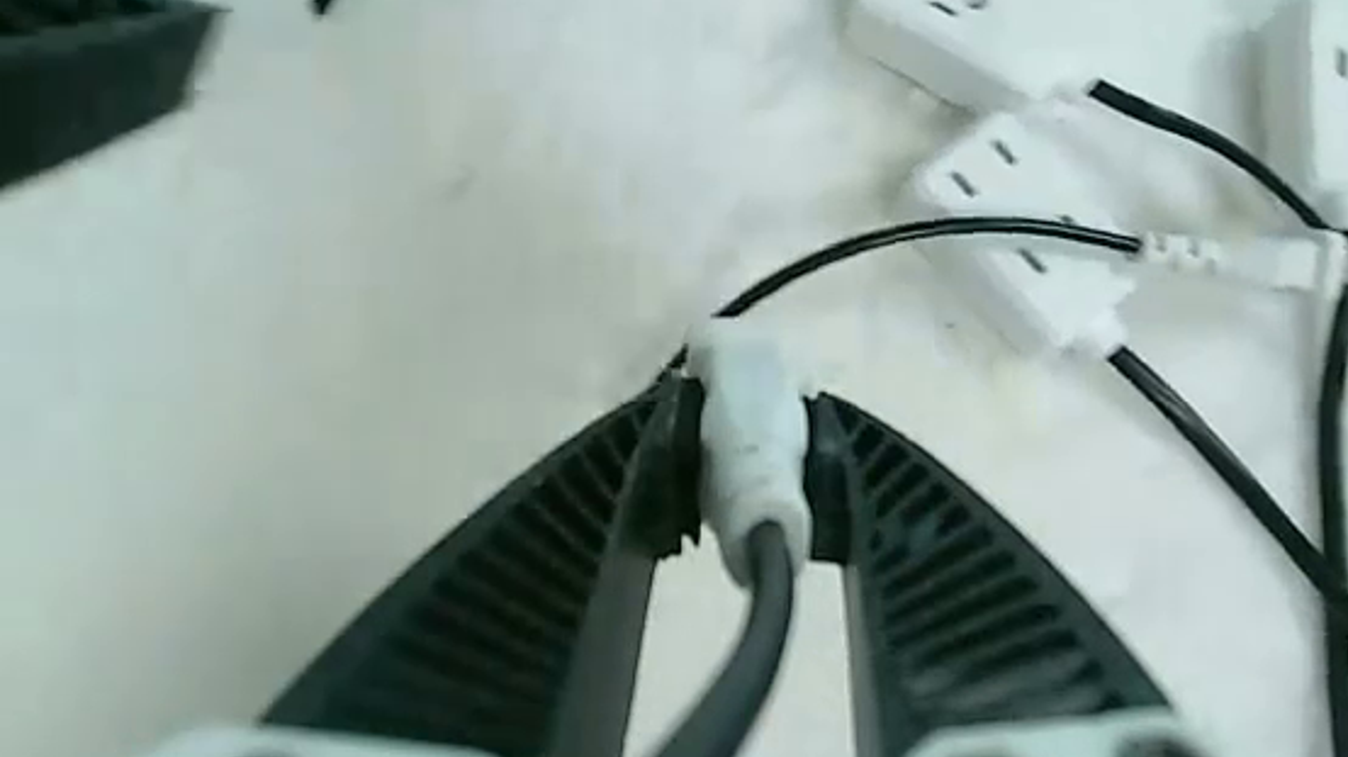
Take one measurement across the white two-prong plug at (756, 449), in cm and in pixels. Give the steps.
Actual size ≈ 1.3 cm
Endpoints: (703, 455), (809, 444)
Size in pixels = √((809 − 703)² + (455 − 444)²) = 107 px
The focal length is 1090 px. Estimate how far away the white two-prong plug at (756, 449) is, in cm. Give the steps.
Depth = focal length × actual size / size in pixels = 1090 × 1.3 / 107 = 13.2 cm
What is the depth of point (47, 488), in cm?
22.4
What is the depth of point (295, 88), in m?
0.259
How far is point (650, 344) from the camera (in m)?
0.241
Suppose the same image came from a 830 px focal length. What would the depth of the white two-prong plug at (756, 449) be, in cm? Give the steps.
Depth = focal length × actual size / size in pixels = 830 × 1.3 / 107 = 10.1 cm
